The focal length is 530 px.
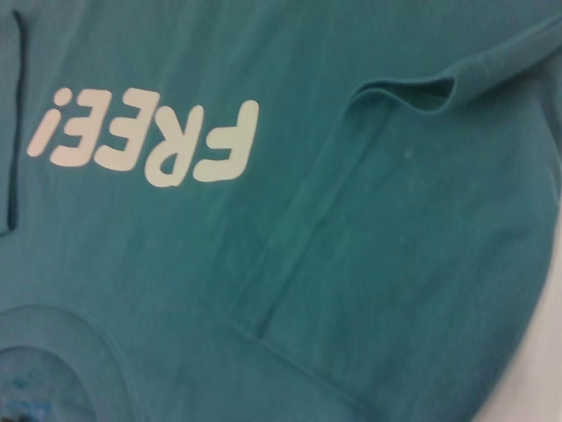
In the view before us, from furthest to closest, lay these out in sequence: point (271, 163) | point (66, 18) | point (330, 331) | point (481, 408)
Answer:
point (66, 18) → point (271, 163) → point (330, 331) → point (481, 408)

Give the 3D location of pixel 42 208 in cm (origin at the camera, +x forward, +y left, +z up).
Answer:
(33.6, 15.2, 0.3)

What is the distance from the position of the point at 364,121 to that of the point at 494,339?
11.2cm

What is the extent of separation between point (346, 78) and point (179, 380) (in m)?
0.167

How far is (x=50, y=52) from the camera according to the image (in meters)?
0.387

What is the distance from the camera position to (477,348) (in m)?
0.198

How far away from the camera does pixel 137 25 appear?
354 millimetres

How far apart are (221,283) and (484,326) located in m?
0.122

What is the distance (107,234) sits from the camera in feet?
1.003

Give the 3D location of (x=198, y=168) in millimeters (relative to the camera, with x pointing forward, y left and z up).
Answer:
(291, 48, 25)

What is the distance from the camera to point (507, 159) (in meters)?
0.211

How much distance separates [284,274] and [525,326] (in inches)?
4.02

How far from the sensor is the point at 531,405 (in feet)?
0.614

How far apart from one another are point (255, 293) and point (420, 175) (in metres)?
0.092

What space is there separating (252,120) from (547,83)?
0.463 feet

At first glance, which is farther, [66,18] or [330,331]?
[66,18]

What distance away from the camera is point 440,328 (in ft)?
0.679

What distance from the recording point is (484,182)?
0.699 feet

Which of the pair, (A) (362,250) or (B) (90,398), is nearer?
(A) (362,250)

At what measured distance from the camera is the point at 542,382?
188 mm

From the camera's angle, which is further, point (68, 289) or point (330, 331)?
point (68, 289)

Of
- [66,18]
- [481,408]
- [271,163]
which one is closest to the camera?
[481,408]

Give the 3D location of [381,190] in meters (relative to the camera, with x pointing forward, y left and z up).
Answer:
(0.235, -0.042, 0.010)
